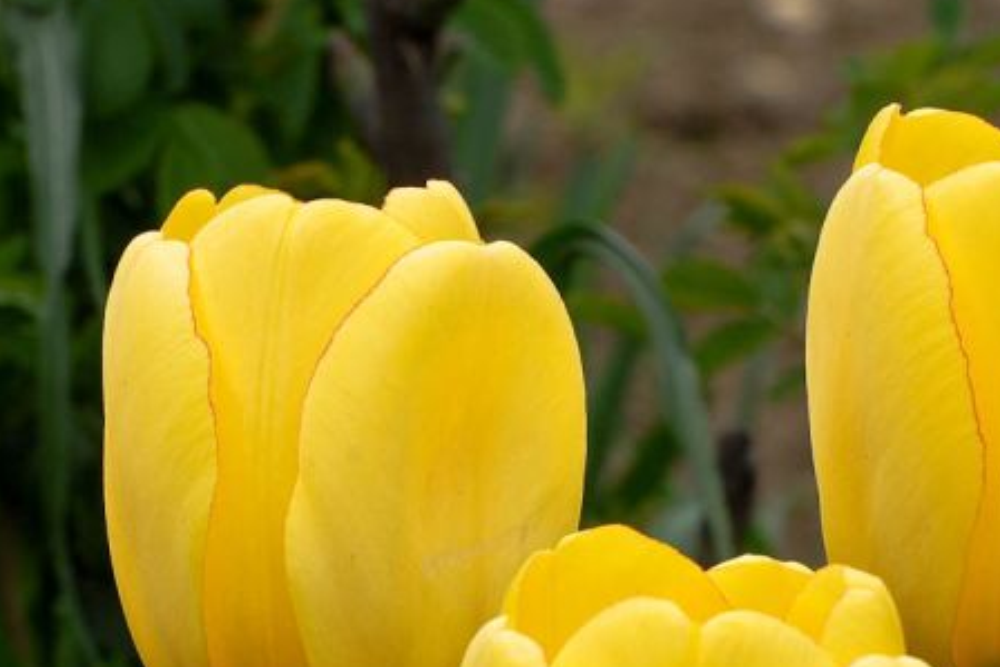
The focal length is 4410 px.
The distance between the camera and the tulip leaf @ 668,360 comes out to 0.684 metres.
The distance from the camera to the spot at 271,59 minus the distance to the spot at 143,355 comes out to 0.267 metres.
The segment joining the spot at 135,105 and the tulip leaf @ 668,360 has a length of 0.120 metres.
The camera sees the spot at 135,105 at a depth of 0.752 metres.
The direct distance between the spot at 965,429 and the spot at 143,355 works out to 0.093 metres.
Relative to the camera, the spot at 965,429 sits at a depth of 0.488 metres.
